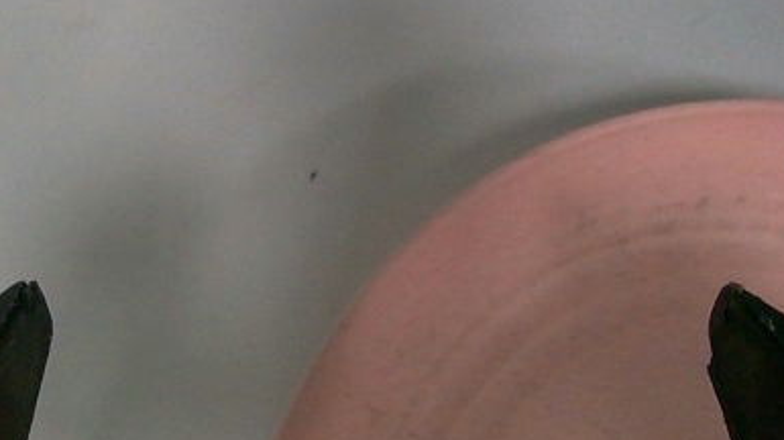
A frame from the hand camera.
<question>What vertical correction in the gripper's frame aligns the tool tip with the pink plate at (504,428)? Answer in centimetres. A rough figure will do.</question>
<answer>7 centimetres down</answer>
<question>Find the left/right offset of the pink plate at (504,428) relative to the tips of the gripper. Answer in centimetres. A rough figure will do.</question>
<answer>4 centimetres to the right</answer>
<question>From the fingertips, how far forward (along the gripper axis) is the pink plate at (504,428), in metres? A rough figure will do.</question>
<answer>Approx. 0.04 metres</answer>
